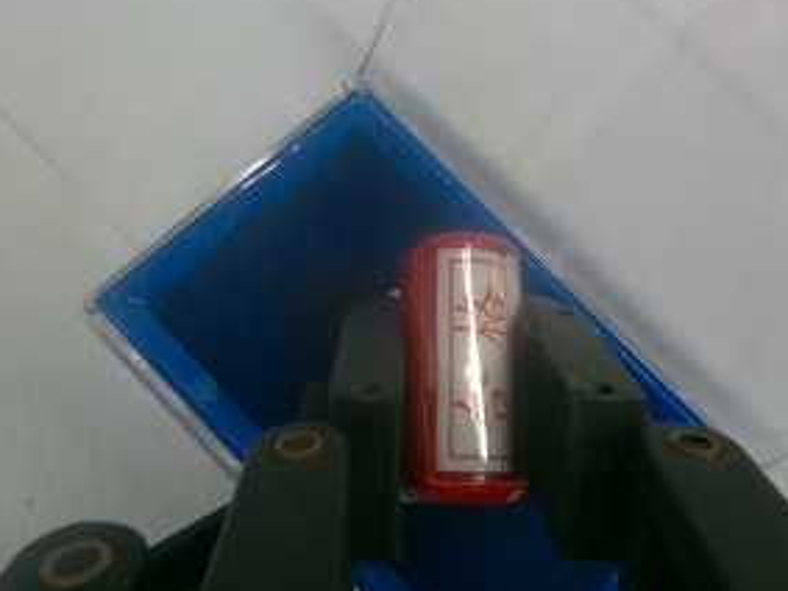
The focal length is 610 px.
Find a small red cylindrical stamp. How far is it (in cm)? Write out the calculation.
Position in the image: (460, 266)
Edge pixels: (461, 232), (465, 500)
Span in the image = sqrt((465 - 461)^2 + (500 - 232)^2) = 268 px
Real span: about 4.3 cm
Distance from the camera = focal length * real span / span in the image = 610 * 4.3 / 268 = 9.8 cm
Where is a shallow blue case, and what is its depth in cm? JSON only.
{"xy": [221, 313], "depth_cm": 13.7}
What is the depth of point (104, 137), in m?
0.158
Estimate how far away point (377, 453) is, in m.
0.077
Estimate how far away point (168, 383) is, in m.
0.132
